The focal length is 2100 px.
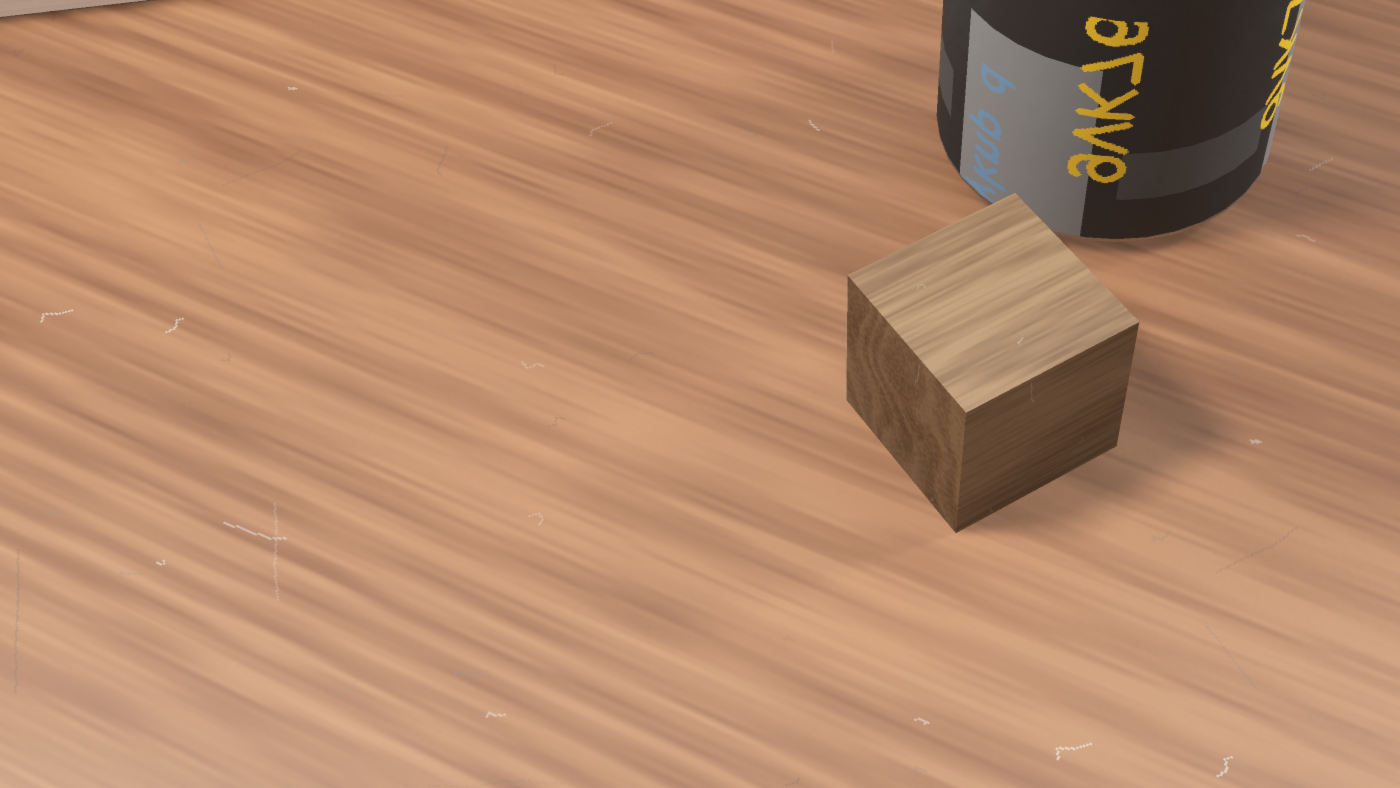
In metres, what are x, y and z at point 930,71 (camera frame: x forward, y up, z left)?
(0.489, 0.075, -0.054)

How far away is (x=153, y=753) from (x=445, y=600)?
2.39 inches

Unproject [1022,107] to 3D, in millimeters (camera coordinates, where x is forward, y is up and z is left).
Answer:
(428, 58, -66)

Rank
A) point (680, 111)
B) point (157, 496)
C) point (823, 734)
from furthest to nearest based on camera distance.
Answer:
point (680, 111), point (157, 496), point (823, 734)

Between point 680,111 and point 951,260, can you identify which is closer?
point 951,260

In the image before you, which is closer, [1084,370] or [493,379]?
[1084,370]

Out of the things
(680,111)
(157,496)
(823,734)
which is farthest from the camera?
(680,111)

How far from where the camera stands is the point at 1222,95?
419 millimetres

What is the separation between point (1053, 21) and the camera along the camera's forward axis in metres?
0.406

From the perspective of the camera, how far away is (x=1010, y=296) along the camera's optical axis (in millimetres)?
395

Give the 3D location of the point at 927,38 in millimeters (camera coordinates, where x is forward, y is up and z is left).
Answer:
(495, 84, -54)

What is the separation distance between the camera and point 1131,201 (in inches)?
17.26

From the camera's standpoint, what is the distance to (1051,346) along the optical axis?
387 mm

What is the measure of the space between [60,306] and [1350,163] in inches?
11.20

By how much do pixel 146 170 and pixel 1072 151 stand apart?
20.9 centimetres

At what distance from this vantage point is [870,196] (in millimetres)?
465

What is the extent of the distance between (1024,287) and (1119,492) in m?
0.048

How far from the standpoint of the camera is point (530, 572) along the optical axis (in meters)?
0.409

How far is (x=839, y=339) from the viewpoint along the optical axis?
0.441 m

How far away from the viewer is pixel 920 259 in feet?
1.318

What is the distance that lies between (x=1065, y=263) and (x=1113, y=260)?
0.055m

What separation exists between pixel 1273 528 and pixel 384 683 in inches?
6.81
